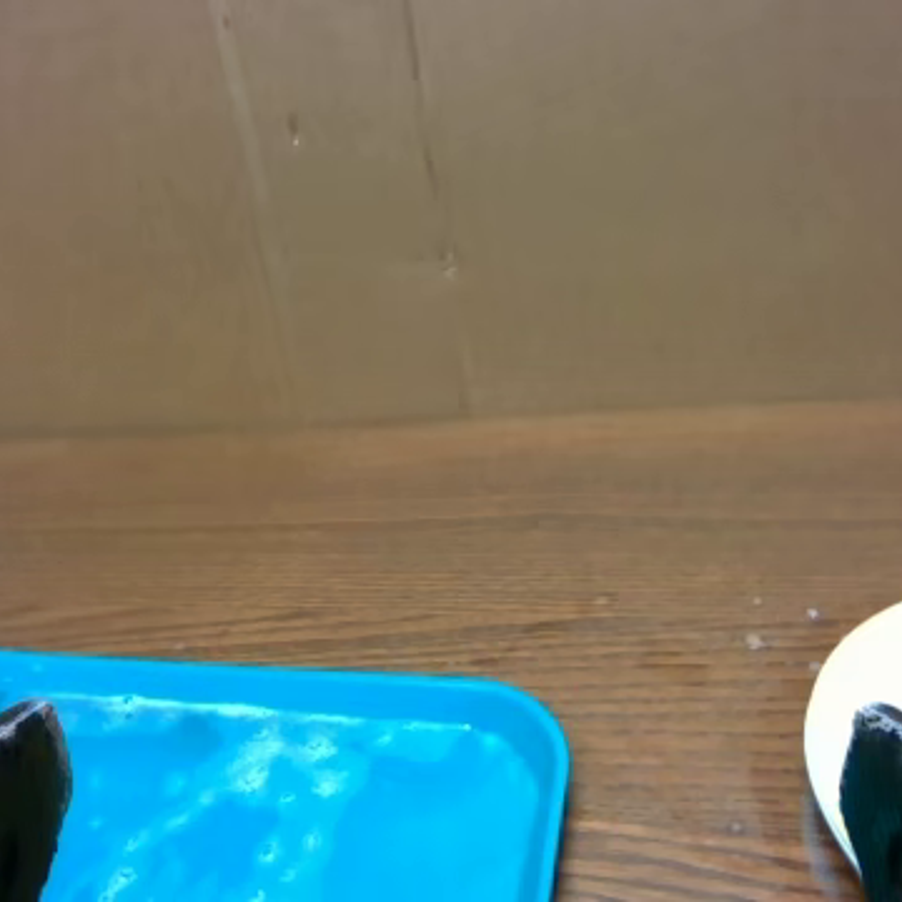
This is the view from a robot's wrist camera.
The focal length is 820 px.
lateral and vertical end effector move to the light blue plate near (284, 785):
left by 6.9 centimetres / down by 19.0 centimetres
forward gap from the jaw tips along the gripper's pointing direction to the light blue plate near (284, 785):
17.0 centimetres
